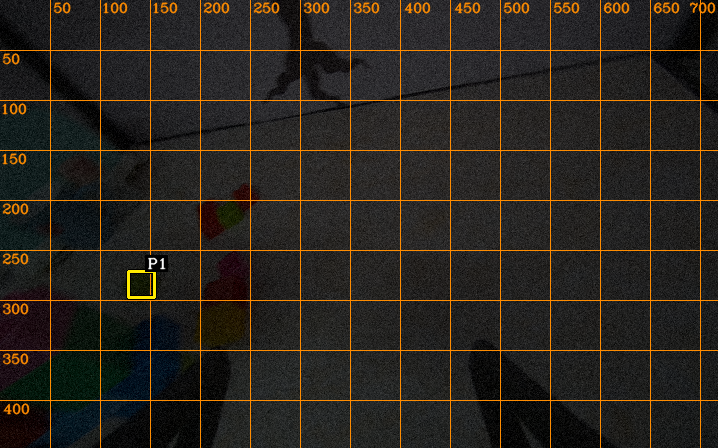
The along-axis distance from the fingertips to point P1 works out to 8.4 in.
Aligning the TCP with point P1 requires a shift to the left.
